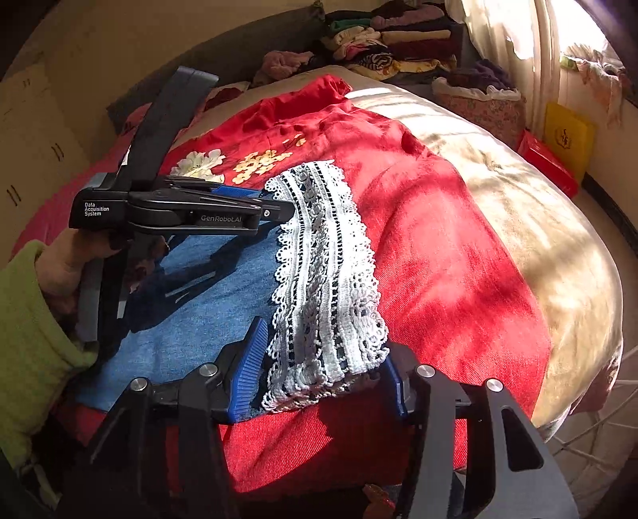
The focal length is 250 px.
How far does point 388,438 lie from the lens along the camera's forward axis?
0.080m

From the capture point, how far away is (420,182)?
0.635 ft

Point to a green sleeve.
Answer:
(28,351)

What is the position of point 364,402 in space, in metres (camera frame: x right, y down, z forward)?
(0.022, 0.063, 0.096)

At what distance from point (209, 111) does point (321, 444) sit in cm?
166.9

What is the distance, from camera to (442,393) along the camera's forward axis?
0.199 feet

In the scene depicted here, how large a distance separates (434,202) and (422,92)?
151.5 centimetres

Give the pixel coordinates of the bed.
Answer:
(550, 224)

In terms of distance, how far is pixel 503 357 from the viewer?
89 mm

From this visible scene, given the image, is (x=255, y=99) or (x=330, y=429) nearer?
(x=330, y=429)

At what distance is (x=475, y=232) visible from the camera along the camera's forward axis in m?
0.162

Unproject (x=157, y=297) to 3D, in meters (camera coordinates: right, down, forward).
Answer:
(-0.148, 0.033, 0.192)

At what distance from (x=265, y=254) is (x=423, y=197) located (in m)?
0.134

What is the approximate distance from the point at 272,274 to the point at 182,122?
4.69 inches

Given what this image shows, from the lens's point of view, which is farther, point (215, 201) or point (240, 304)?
point (240, 304)

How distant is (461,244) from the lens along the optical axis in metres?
0.158

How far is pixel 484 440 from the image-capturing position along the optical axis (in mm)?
44

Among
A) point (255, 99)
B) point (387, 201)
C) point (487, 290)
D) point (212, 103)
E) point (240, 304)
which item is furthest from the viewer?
point (212, 103)

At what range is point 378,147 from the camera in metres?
0.259
